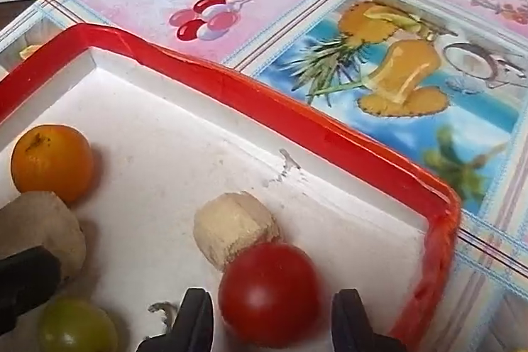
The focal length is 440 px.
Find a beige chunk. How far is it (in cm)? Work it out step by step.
Location: (233, 221)
Opposite edges: (197, 246), (265, 207)
Span in pixels = sqrt((265 - 197)**2 + (246 - 207)**2) = 78 px
Actual span ~ 2.5 cm
Depth = focal length * actual span / span in pixels = 440 * 2.5 / 78 = 14.1 cm
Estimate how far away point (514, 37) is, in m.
0.227
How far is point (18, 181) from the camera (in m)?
0.150
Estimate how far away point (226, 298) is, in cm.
12.3
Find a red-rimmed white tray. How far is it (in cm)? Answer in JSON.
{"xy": [178, 132], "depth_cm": 18.6}
